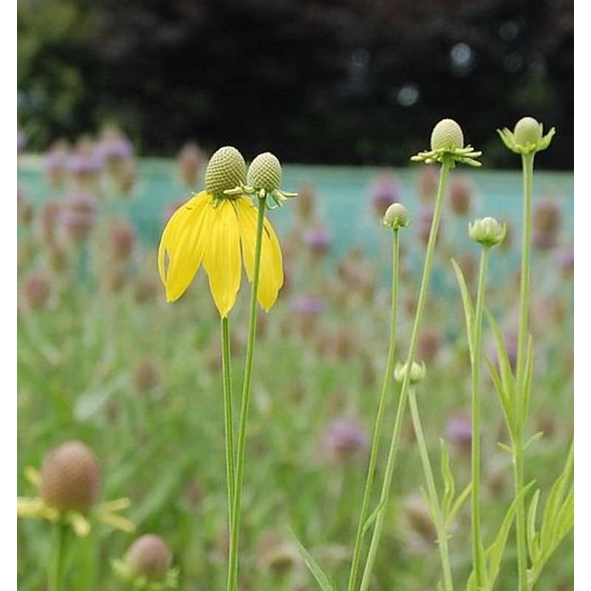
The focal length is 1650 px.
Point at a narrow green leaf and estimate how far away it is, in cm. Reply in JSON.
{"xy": [502, 538], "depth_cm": 55.0}
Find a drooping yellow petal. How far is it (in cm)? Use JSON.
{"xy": [223, 256], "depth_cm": 53.9}
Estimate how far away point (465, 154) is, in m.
0.532
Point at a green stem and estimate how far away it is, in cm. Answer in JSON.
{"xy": [477, 420], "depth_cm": 53.1}
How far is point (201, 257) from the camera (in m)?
0.542
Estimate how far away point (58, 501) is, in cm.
55.4
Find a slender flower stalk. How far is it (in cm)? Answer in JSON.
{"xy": [386, 383], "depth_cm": 51.4}
